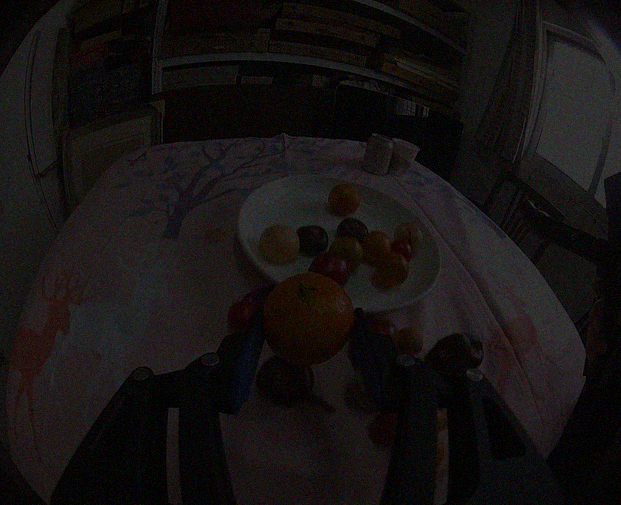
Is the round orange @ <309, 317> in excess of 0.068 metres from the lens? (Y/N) Y.
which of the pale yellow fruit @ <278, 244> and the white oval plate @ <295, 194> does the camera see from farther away white oval plate
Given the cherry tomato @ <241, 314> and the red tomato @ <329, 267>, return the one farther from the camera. red tomato
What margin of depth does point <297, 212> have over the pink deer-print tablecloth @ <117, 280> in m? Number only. 0.131
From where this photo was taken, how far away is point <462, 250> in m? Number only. 0.337
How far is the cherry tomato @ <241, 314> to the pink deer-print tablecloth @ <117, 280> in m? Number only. 0.160
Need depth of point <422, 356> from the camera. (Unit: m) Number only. 0.200
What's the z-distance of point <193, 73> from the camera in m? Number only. 0.827
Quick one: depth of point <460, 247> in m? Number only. 0.343
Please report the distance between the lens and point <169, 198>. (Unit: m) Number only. 0.340
